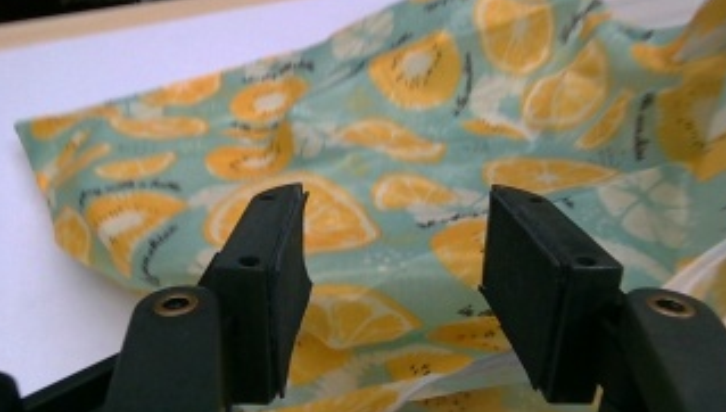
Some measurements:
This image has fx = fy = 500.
**Question:** Point (x=524, y=69) and point (x=226, y=187): which one is nearer to the camera?
**Answer:** point (x=226, y=187)

**Question:** Given 50 cm, is point (x=303, y=23) nearer the camera than that? (Y/N)
**Answer:** Y

**Question:** Give me the range from the camera to point (x=554, y=103).
**Answer:** 26.2 cm

